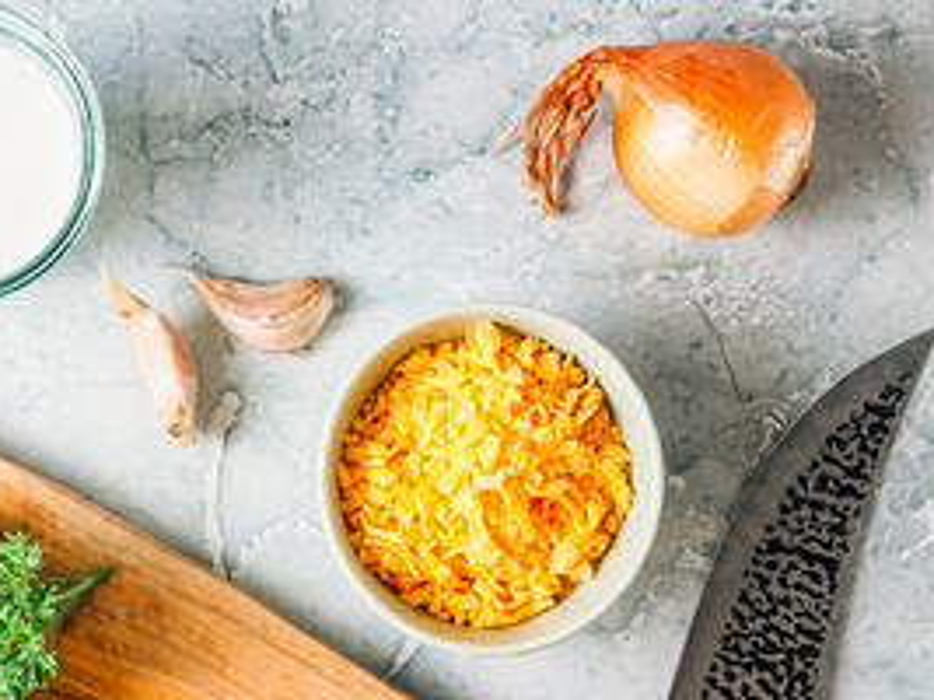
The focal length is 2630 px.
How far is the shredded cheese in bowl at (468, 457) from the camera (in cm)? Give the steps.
Edges: (486, 321), (486, 629)
Physical size ≈ 8.9 cm
Size in the image = 629 − 321 = 308 px
Depth = focal length × physical size / size in the image = 2630 × 8.9 / 308 = 76.0 cm
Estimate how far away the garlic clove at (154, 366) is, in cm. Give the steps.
Edges: (116, 278), (178, 443)
Physical size ≈ 5.3 cm
Size in the image = √((178 − 116)² + (443 − 278)²) = 176 px
Depth = focal length × physical size / size in the image = 2630 × 5.3 / 176 = 79.2 cm
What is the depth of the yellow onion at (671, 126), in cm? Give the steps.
Edges: (509, 134), (807, 174)
Physical size ≈ 8.7 cm
Size in the image = √((807 − 509)² + (174 − 134)²) = 301 px
Depth = focal length × physical size / size in the image = 2630 × 8.7 / 301 = 76.0 cm
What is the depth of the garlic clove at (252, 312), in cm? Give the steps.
Edges: (194, 286), (334, 292)
Physical size ≈ 4.2 cm
Size in the image = √((334 − 194)² + (292 − 286)²) = 140 px
Depth = focal length × physical size / size in the image = 2630 × 4.2 / 140 = 78.9 cm
